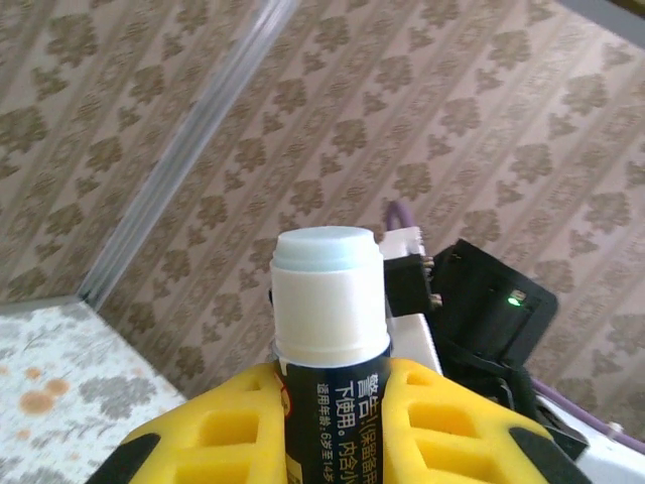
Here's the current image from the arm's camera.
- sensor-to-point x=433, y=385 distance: 7.8 cm
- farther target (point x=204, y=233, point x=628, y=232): point x=204, y=233
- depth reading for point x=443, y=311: 22.1 cm
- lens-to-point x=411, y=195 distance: 69.4 cm
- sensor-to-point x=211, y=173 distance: 77.9 cm
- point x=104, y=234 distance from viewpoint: 76.7 cm
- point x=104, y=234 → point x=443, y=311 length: 74.4 cm
